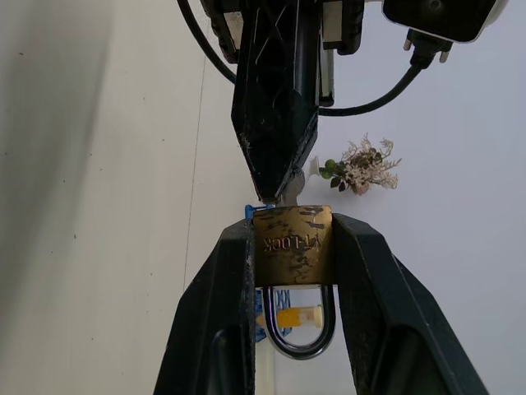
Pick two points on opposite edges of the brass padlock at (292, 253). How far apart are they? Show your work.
Actual size ~ 2.2 cm
Edge pixels: (291, 207), (294, 284)
Size in pixels = sqrt((294 - 291)**2 + (284 - 207)**2) = 77 px
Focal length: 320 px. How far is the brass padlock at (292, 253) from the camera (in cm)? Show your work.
Distance from the camera = focal length * actual size / size in pixels = 320 * 2.2 / 77 = 9.1 cm
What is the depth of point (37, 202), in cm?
18.5
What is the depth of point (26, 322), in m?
0.171
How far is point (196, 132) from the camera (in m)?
0.429
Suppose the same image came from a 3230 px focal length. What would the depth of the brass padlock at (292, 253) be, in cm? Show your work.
Distance from the camera = focal length * actual size / size in pixels = 3230 * 2.2 / 77 = 92.3 cm
